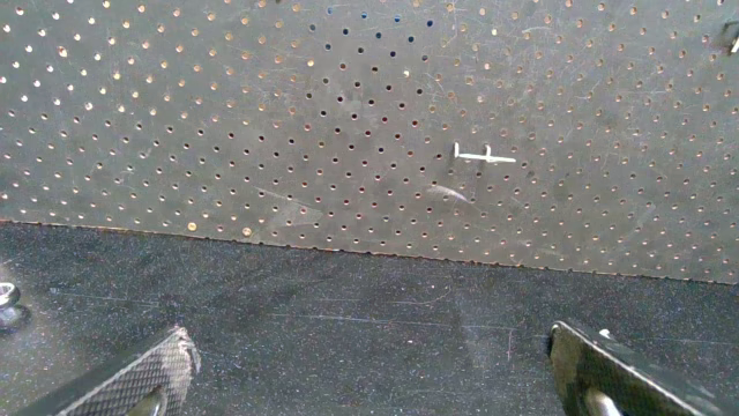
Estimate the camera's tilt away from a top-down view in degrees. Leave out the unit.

58

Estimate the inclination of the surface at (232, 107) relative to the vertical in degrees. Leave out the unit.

9

